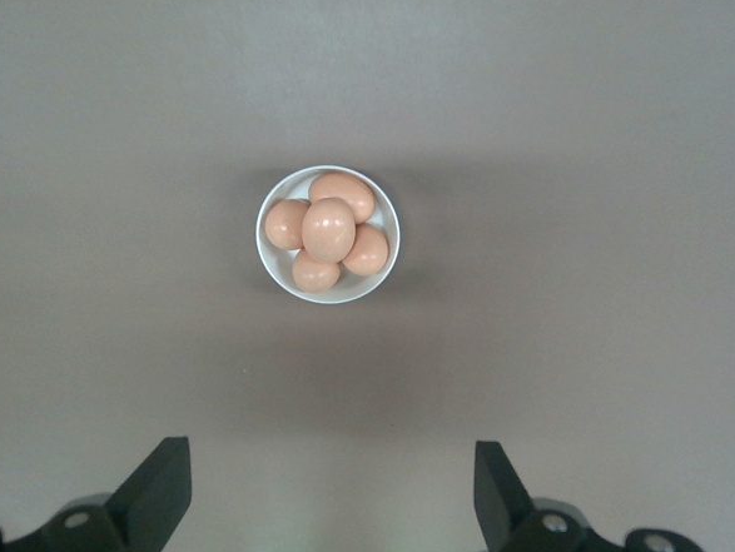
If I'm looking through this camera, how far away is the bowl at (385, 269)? 16.4 inches.
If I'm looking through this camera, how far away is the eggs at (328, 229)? 14.7 inches.
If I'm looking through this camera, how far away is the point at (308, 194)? 16.8 inches.
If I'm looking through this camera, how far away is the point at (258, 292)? 18.5 inches.
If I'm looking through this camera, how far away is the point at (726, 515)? 22.6 inches.
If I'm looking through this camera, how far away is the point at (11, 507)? 21.9 inches.
